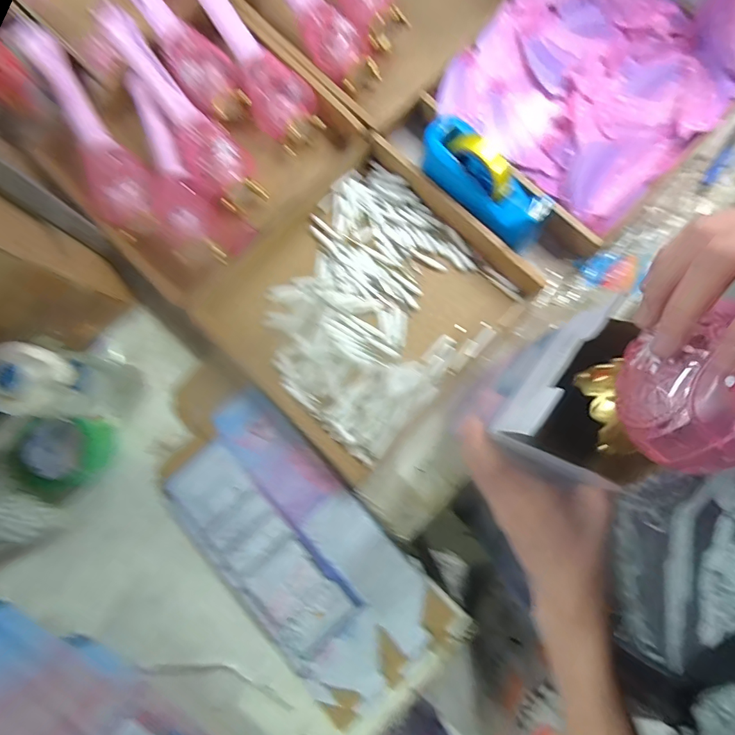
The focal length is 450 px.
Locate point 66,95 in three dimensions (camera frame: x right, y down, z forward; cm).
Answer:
(-44.8, -40.6, 65.4)

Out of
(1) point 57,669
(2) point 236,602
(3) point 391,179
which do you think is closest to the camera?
(1) point 57,669

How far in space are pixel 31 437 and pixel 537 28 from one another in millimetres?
953

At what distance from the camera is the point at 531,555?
365 mm

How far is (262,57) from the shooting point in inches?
26.04

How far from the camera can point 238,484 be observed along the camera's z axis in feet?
2.076

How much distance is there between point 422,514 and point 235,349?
1.172 feet

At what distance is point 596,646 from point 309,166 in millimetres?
690

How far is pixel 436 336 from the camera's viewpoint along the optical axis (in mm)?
665

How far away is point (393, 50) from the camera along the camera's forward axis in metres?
0.720

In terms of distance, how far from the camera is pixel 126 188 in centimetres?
64.8

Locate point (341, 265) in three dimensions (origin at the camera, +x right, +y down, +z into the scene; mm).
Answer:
(-40, -156, 679)

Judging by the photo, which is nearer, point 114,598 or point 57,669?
point 57,669

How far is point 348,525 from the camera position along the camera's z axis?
61.7 centimetres

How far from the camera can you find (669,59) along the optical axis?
0.661 metres

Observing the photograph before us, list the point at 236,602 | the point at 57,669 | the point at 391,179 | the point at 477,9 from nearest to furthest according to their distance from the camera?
the point at 57,669 < the point at 236,602 < the point at 391,179 < the point at 477,9

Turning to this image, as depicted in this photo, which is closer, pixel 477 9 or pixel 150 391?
pixel 150 391

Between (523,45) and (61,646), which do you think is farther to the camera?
(523,45)

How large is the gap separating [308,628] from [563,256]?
65.0 centimetres

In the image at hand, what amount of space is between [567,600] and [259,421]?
436mm

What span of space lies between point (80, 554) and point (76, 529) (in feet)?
0.116

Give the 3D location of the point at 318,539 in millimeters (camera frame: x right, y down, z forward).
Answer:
(-68, 236, 620)

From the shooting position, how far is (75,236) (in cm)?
60.5
